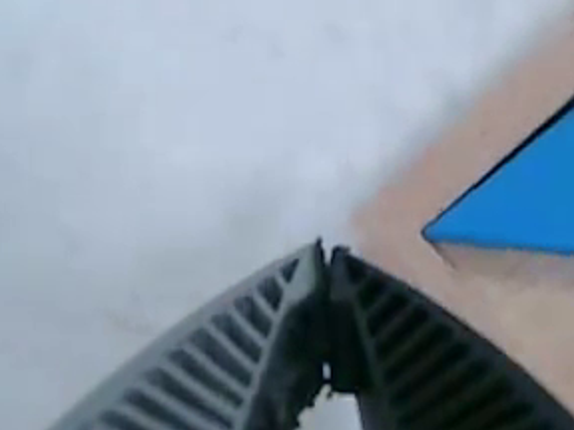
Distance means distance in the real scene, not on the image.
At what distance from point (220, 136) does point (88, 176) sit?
0.089ft

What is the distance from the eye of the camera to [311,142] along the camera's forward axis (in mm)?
155

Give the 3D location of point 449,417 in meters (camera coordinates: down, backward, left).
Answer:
(0.021, -0.097, -0.017)

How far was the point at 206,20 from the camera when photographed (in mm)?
162

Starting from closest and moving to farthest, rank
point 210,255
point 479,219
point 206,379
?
point 206,379 < point 479,219 < point 210,255

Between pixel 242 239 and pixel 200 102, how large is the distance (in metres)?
0.026

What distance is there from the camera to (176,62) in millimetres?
164

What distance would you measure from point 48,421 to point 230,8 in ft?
0.270

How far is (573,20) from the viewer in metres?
0.132

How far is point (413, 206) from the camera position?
142 mm

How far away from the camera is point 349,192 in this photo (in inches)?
6.03

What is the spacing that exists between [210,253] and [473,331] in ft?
0.214

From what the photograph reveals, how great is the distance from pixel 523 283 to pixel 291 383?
50 mm

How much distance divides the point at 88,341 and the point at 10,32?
2.38 inches

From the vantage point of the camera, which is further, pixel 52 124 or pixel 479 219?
pixel 52 124

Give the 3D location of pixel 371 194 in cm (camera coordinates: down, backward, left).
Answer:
(-0.3, -15.2, -1.4)

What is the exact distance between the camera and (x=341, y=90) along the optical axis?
153 mm

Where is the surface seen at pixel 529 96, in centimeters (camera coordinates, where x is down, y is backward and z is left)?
(-1.8, -13.5, -3.7)

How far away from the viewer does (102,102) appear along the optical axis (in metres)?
0.170

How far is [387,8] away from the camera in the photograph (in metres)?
0.150

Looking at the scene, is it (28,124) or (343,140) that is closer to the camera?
(343,140)

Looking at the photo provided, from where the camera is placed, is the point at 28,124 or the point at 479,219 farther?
the point at 28,124

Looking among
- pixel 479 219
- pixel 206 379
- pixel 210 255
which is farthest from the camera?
pixel 210 255
